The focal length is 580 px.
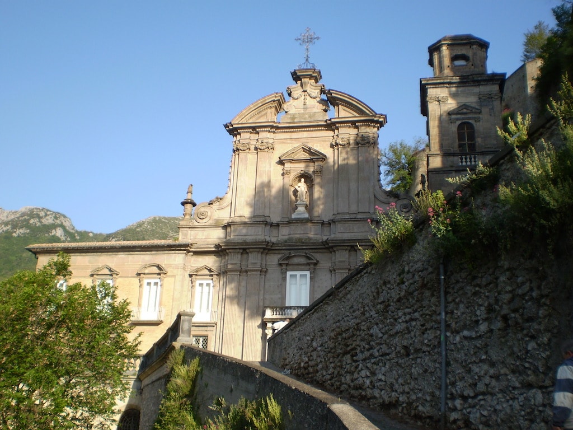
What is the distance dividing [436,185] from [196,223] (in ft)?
37.8

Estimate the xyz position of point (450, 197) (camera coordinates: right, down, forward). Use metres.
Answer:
(2.47, -0.27, 8.73)

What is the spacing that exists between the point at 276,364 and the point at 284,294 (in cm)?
1036

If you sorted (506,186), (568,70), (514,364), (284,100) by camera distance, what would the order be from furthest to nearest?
(284,100)
(568,70)
(506,186)
(514,364)

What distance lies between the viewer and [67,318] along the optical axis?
20.8m

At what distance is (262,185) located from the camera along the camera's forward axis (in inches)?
1123

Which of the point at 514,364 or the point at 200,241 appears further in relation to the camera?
the point at 200,241

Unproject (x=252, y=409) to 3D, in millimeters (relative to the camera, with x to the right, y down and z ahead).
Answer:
(-549, 3099, 9227)

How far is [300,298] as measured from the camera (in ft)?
85.3

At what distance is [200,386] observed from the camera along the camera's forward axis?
13.9 metres

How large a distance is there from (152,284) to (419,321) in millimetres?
20928

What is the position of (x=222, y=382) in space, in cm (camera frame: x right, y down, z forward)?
(-133, 347, 1202)

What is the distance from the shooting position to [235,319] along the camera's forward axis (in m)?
26.0

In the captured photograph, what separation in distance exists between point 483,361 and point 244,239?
67.4ft

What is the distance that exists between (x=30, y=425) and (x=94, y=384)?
2.41 metres

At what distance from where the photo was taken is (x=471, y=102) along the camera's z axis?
2812cm

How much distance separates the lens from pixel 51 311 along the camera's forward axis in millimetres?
20828

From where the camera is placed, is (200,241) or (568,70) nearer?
(568,70)

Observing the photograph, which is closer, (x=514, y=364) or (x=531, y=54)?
(x=514, y=364)

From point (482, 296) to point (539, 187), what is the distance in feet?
5.65

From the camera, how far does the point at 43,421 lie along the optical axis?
60.2 ft

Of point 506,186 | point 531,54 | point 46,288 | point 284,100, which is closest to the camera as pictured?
point 506,186

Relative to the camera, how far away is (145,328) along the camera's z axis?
2672 cm
